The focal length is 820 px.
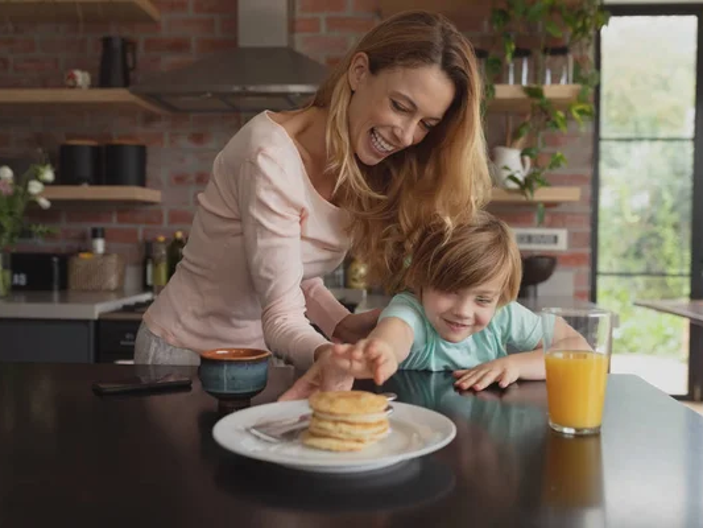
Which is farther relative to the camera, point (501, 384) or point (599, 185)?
point (599, 185)

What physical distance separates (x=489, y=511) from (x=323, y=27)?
314 cm

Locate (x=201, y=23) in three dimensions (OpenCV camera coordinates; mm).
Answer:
(-665, -1066, 3654)

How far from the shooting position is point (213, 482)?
0.76 metres

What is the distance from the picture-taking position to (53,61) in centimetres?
371

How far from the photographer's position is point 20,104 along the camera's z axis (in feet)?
11.6

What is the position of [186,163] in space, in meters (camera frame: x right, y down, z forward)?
(-0.74, -0.45, 3.69)

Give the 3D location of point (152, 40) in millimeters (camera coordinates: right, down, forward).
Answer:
(-887, -996, 3679)

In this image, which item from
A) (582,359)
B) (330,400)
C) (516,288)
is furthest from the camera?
(516,288)

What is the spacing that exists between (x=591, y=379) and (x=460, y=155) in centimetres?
61

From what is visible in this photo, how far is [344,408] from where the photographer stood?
32.0 inches

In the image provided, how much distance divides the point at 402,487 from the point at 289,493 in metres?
0.10

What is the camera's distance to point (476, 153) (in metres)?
1.53

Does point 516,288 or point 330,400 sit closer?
point 330,400

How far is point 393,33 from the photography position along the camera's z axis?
4.53 ft

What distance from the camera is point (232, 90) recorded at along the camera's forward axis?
309cm

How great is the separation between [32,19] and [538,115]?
88.2 inches

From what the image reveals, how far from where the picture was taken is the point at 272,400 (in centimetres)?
113

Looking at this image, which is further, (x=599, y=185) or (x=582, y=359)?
(x=599, y=185)

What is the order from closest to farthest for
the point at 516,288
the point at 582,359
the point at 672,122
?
the point at 582,359, the point at 516,288, the point at 672,122

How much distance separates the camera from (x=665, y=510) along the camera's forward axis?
2.28 ft

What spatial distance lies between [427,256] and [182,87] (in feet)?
6.28

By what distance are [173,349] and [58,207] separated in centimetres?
240
